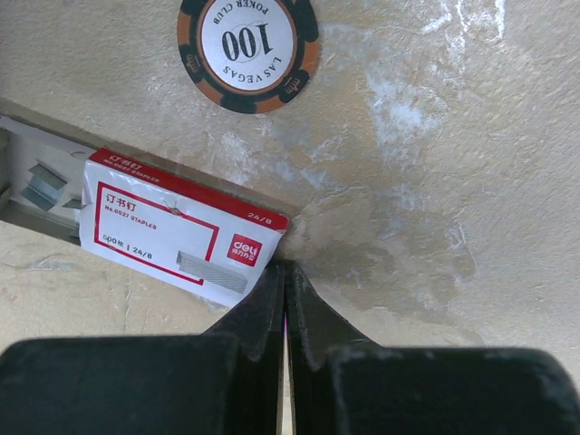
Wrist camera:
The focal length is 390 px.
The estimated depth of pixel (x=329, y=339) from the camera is 0.08m.
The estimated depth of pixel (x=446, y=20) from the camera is 0.10m.
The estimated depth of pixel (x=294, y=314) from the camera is 0.09m.
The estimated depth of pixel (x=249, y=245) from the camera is 0.13m.
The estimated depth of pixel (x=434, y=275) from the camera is 0.14m.
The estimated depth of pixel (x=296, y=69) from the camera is 0.11m.
